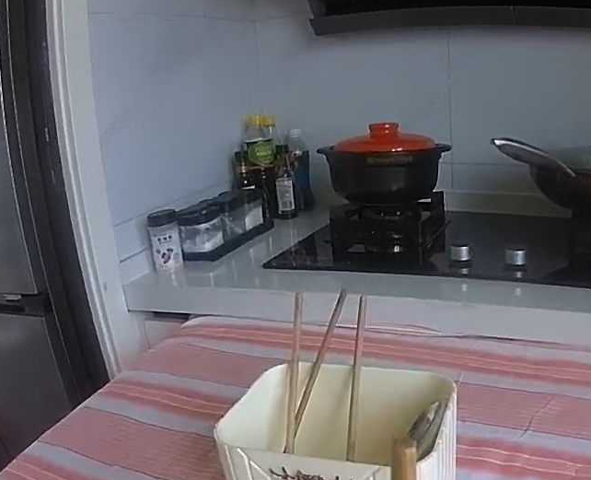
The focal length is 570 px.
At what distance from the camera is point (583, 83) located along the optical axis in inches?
43.21

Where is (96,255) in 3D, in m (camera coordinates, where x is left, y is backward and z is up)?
(0.353, -0.963, -0.013)

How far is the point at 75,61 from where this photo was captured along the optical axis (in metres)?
0.890

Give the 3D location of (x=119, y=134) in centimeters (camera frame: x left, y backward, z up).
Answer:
(32.7, -100.7, 20.5)

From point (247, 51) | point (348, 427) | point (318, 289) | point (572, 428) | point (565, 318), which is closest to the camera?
point (348, 427)

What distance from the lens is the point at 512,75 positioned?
116.6cm

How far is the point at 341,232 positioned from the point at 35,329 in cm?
65.9

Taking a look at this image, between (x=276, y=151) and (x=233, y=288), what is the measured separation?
20.50 inches

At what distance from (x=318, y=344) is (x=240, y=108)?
77.3 cm

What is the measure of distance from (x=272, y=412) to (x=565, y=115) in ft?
3.287

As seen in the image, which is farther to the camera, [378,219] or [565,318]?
[378,219]

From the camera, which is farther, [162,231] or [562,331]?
[162,231]

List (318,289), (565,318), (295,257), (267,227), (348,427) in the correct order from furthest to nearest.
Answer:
(267,227), (295,257), (318,289), (565,318), (348,427)

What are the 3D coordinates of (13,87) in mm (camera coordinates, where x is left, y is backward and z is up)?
(518, -926, 305)

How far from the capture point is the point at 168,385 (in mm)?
724

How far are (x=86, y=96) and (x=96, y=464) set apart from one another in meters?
0.622

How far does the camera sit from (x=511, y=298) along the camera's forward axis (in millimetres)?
737

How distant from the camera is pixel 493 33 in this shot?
3.809ft

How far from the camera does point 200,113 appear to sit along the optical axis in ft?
4.019

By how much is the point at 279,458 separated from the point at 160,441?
0.293 meters

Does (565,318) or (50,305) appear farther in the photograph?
(50,305)

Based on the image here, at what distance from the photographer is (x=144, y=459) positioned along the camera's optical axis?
568mm

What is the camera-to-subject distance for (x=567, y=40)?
1.090 metres
